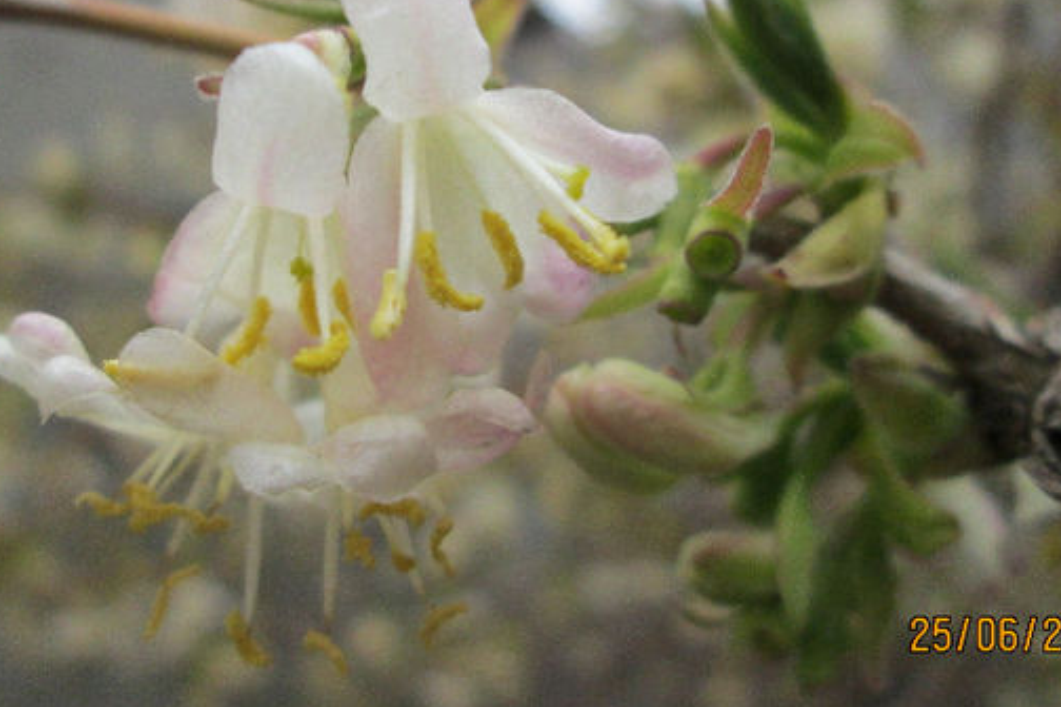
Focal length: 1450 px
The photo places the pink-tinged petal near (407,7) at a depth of 5.7 centimetres.
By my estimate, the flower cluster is 6.2 centimetres from the camera.
